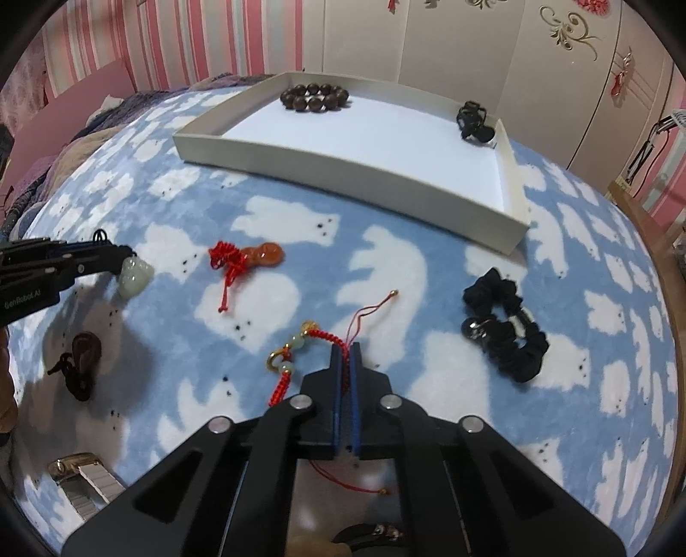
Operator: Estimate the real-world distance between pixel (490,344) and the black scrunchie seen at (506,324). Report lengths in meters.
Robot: 0.014
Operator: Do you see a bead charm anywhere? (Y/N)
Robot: Y
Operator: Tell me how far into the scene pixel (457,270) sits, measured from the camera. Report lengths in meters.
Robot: 0.165
